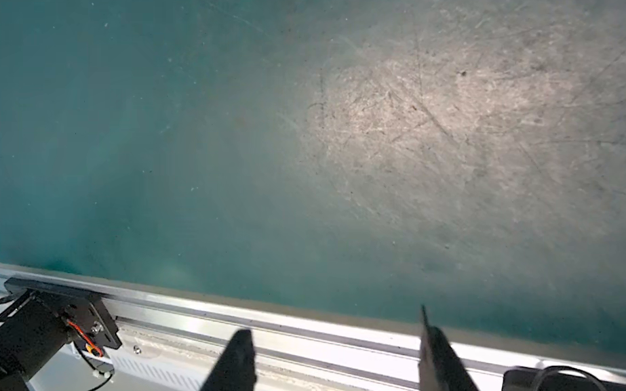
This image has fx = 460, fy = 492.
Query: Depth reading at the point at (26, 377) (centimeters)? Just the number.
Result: 53.1
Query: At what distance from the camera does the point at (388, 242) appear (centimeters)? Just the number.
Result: 26.3
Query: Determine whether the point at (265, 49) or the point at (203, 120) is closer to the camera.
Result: point at (265, 49)
